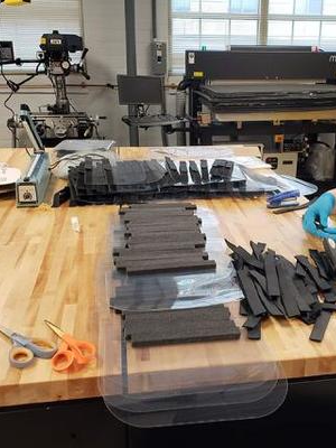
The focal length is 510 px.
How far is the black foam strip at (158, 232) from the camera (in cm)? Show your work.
Edge pixels: (125, 235), (201, 231)
Real size across the line of sight: about 20.4 cm
Apparent size = sqrt((201 - 125)^2 + (235 - 231)^2) = 76 px
Depth = focal length * real size / apparent size = 510 * 20.4 / 76 = 136.9 cm
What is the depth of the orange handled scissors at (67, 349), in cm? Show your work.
Edge pixels: (55, 324), (55, 371)
Real size across the line of sight: about 8.1 cm
Apparent size = 371 - 324 = 47 px
Depth = focal length * real size / apparent size = 510 * 8.1 / 47 = 87.9 cm
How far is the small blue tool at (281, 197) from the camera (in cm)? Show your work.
Edge pixels: (266, 201), (299, 191)
Real size across the line of sight: about 11.4 cm
Apparent size = sqrt((299 - 266)^2 + (201 - 191)^2) = 34 px
Depth = focal length * real size / apparent size = 510 * 11.4 / 34 = 171.0 cm
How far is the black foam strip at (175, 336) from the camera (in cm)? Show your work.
Edge pixels: (126, 339), (240, 331)
Real size across the line of sight: about 20.7 cm
Apparent size = sqrt((240 - 126)^2 + (339 - 331)^2) = 114 px
Depth = focal length * real size / apparent size = 510 * 20.7 / 114 = 92.6 cm
